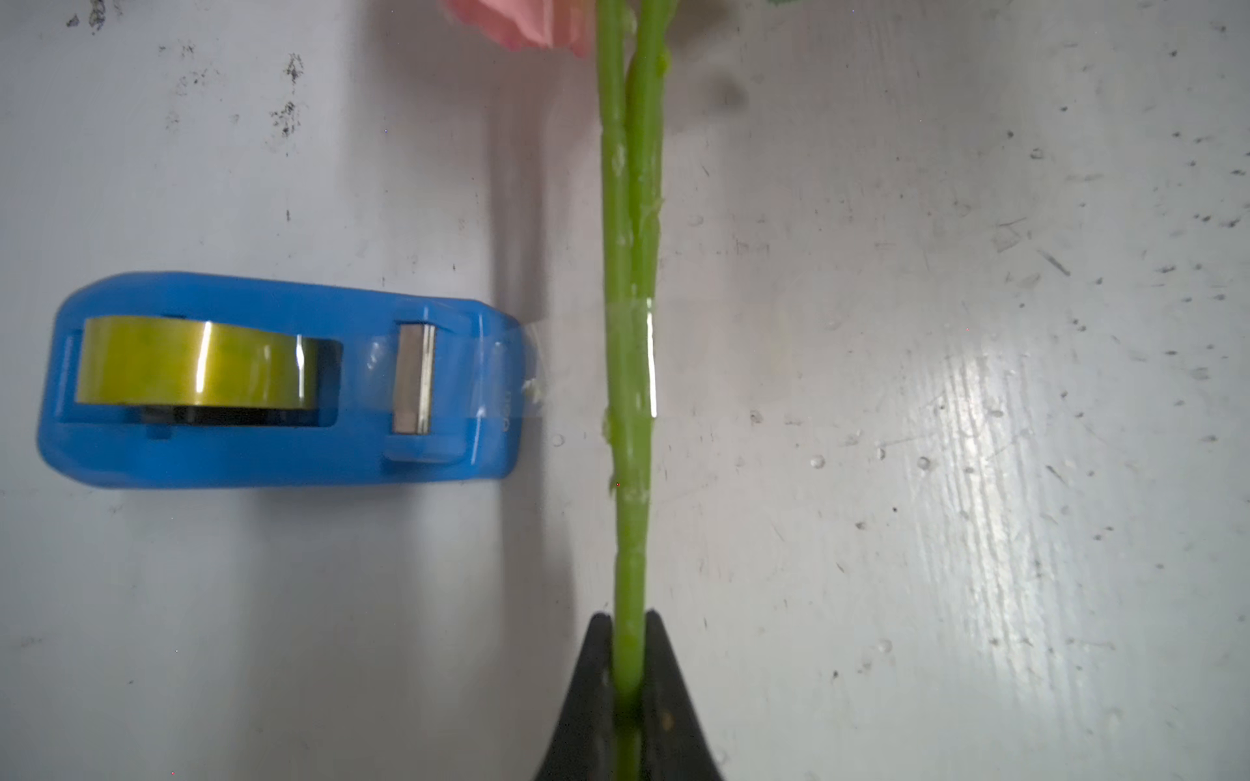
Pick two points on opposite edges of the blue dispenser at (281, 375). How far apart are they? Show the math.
True span ≈ 5.2 cm
Opposite edges: (281, 282), (281, 485)
Span in pixels = 485 − 282 = 203 px
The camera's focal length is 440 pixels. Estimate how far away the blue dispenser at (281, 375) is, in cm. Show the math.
Depth = focal length × true span ÷ span in pixels = 440 × 5.2 ÷ 203 = 11.3 cm
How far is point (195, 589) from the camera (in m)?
0.156
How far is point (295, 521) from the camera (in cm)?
15.4
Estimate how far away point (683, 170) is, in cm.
14.8
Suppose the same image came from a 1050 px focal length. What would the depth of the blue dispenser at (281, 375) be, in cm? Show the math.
Depth = focal length × true span ÷ span in pixels = 1050 × 5.2 ÷ 203 = 26.9 cm
